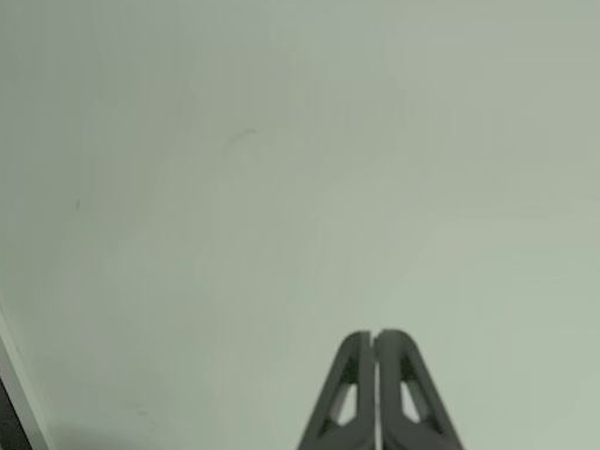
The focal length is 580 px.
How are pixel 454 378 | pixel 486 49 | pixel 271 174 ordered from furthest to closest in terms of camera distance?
pixel 454 378 → pixel 271 174 → pixel 486 49

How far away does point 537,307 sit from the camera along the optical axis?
24.05 inches

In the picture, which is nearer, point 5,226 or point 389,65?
point 389,65

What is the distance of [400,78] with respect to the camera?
0.532m

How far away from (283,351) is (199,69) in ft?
1.056

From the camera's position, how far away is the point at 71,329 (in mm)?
700

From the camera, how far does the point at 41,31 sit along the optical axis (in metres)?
0.557

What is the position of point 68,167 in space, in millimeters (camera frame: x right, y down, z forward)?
(-228, -55, 609)

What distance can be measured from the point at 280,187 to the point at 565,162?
0.919 feet

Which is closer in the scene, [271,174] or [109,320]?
[271,174]

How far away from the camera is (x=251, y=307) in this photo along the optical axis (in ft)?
2.149

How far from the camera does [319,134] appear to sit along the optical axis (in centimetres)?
56.2

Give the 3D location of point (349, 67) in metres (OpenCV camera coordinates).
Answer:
(0.046, -0.140, 0.534)

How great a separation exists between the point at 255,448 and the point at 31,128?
464 mm

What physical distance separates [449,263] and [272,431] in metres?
0.330

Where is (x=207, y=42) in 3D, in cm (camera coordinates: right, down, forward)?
(-7.9, -15.9, 54.1)

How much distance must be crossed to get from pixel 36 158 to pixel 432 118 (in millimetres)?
390

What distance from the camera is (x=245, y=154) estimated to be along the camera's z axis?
580mm

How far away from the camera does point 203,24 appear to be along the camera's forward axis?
53.5 centimetres

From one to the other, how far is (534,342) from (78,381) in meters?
0.565

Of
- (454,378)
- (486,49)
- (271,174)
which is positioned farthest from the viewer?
(454,378)

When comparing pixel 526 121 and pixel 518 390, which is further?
pixel 518 390

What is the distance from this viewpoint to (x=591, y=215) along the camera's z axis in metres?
0.559
